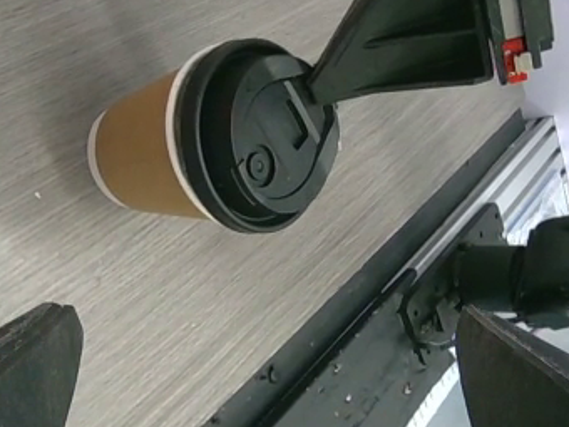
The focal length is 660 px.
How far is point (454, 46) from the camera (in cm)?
27.3
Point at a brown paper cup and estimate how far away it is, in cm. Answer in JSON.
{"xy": [136, 166], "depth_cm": 31.5}
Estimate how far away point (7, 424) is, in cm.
10.8
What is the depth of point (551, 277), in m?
0.53
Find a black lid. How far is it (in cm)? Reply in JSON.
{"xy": [258, 148], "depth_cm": 28.4}
